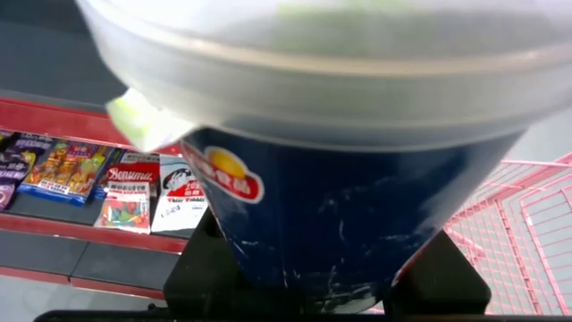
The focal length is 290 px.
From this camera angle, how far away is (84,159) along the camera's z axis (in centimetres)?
73.8

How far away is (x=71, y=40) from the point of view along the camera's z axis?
42.2cm

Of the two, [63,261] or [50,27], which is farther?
[63,261]

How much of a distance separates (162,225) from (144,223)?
42mm

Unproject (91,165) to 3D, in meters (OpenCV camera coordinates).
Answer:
(-0.486, 0.010, 0.733)

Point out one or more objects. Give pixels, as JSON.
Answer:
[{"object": "pink wire cart", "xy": [527, 215]}, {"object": "whitish lid", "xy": [340, 69]}]

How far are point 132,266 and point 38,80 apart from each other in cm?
83.4

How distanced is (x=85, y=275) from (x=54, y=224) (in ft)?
1.38

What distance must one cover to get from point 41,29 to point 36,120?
180mm

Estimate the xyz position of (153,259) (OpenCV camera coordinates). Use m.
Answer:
(-0.466, 0.346, 1.035)

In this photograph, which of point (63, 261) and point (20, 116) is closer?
point (20, 116)

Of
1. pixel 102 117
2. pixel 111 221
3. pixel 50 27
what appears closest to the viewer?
pixel 102 117

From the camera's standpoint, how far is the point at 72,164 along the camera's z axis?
0.73 m

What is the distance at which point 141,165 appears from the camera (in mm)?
734

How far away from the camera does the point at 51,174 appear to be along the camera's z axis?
2.319 ft

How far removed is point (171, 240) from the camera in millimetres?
689

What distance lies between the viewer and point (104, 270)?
3.300ft

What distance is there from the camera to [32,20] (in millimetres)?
444
